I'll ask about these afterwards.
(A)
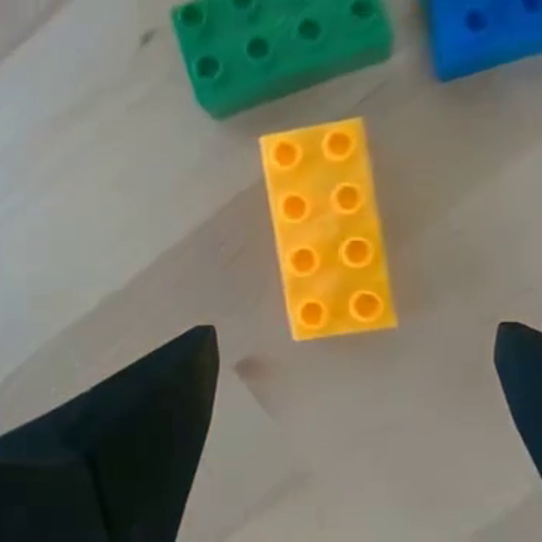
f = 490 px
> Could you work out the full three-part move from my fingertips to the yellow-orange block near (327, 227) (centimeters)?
0.7 cm to the left, 1.6 cm up and 4.5 cm forward in the hand's frame.
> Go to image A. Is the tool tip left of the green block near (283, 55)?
no
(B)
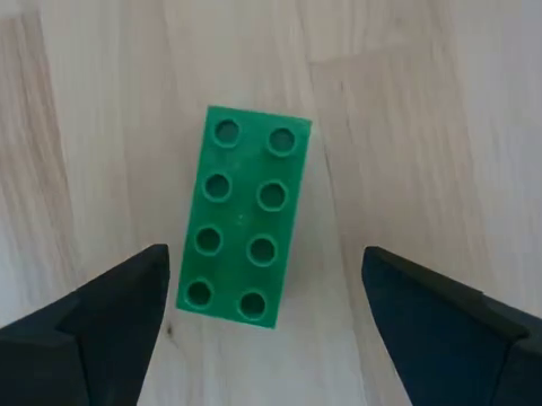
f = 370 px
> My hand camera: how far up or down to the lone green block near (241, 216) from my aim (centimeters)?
Around 1.4 cm up, I think.
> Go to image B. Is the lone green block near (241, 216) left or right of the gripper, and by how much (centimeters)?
0.7 cm to the left to line up with the lone green block near (241, 216).
